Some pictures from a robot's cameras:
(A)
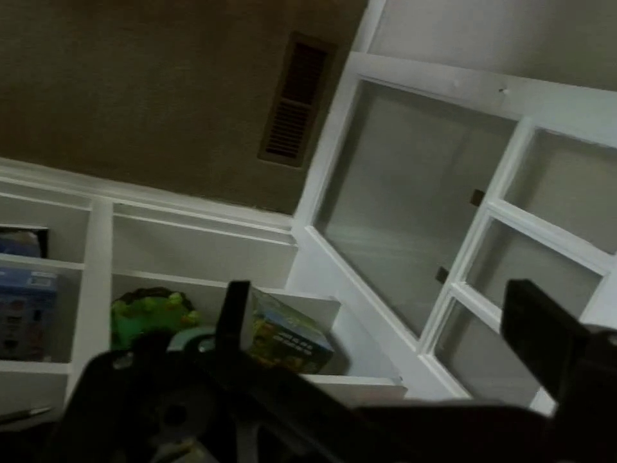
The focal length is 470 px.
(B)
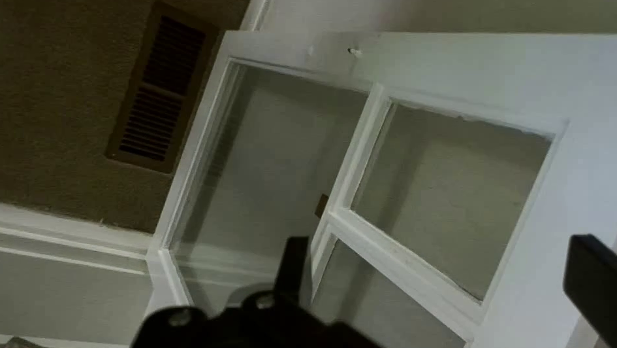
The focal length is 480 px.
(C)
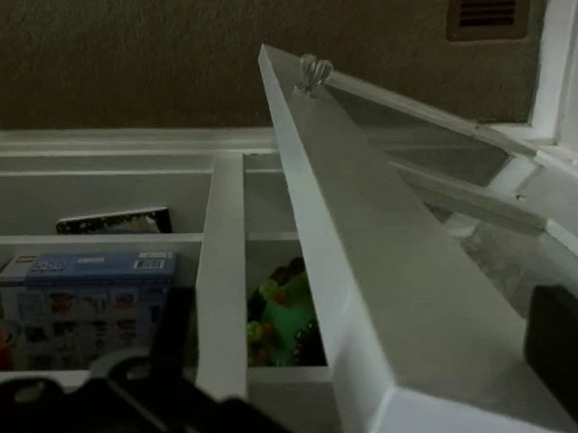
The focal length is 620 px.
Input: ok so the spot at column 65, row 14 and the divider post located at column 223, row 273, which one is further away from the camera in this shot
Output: The spot at column 65, row 14
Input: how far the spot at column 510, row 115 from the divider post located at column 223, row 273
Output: 0.746 m
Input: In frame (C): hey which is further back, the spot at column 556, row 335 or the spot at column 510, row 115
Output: The spot at column 510, row 115
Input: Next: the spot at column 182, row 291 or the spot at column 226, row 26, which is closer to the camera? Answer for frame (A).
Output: The spot at column 182, row 291
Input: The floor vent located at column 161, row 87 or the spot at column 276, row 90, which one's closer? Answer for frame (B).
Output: The spot at column 276, row 90
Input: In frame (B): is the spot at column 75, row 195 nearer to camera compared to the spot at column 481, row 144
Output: No
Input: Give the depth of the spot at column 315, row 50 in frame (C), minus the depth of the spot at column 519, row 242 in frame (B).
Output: 0.789 m
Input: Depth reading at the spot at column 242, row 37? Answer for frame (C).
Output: 1.037 m
